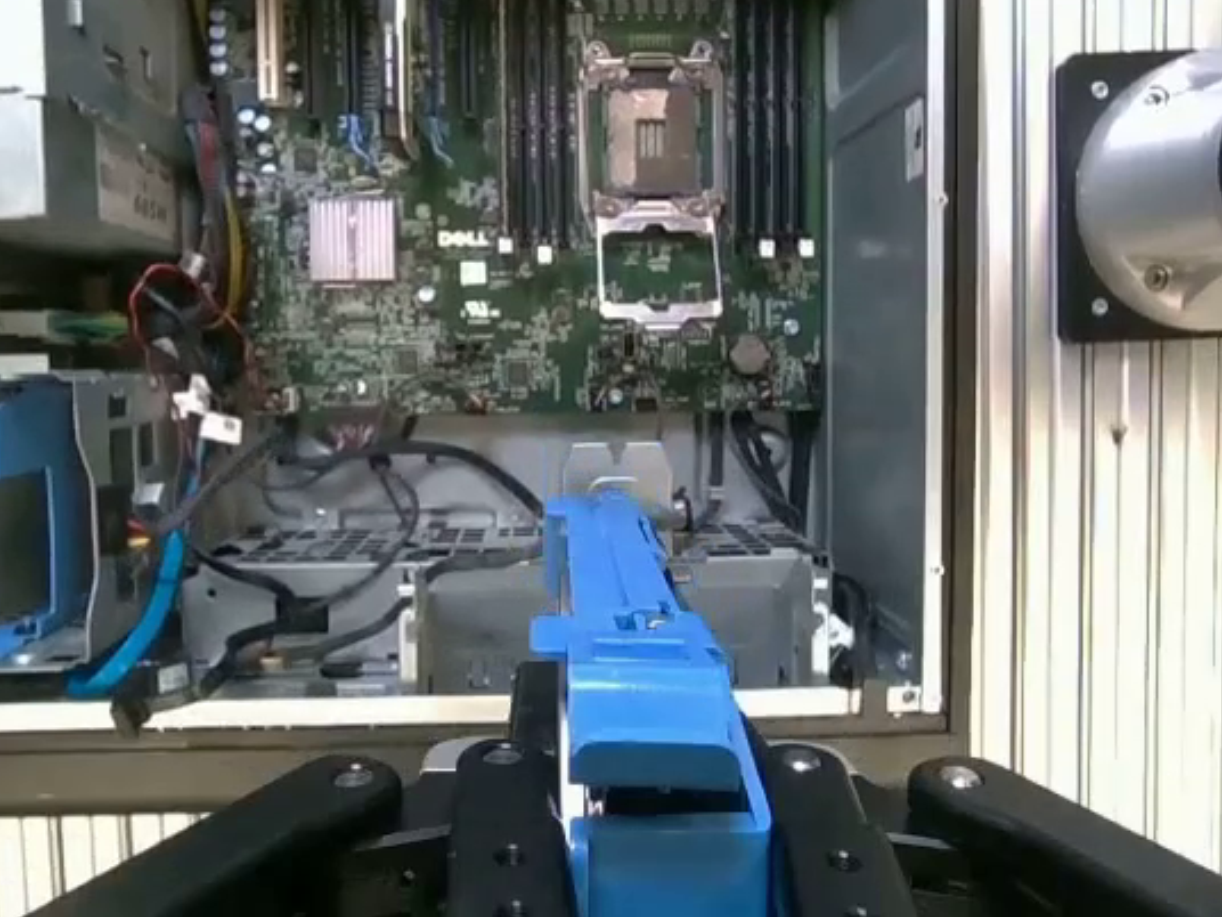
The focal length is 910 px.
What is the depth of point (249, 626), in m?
0.414
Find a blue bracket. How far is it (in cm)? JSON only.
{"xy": [655, 724], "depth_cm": 10.8}
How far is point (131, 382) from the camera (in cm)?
39.9
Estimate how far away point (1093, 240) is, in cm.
50.8
